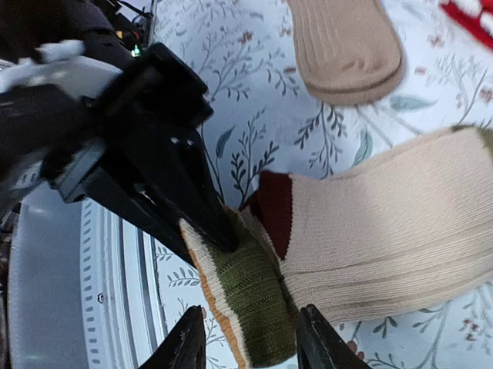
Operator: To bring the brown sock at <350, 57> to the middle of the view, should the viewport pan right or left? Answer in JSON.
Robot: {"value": "right"}
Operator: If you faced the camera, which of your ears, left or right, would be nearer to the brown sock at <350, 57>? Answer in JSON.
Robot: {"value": "left"}
